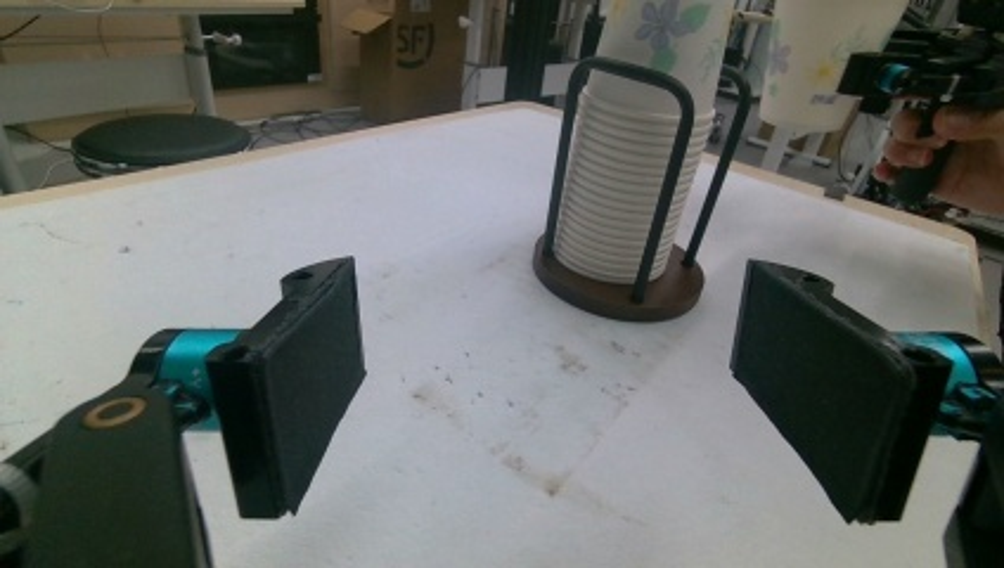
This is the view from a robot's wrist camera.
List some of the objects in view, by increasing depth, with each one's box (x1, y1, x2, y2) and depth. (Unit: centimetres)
black wire cup holder: [533, 57, 751, 322]; 30.6 cm
black round stool: [71, 114, 251, 178]; 98.9 cm
brown cardboard box: [341, 0, 466, 123]; 253.7 cm

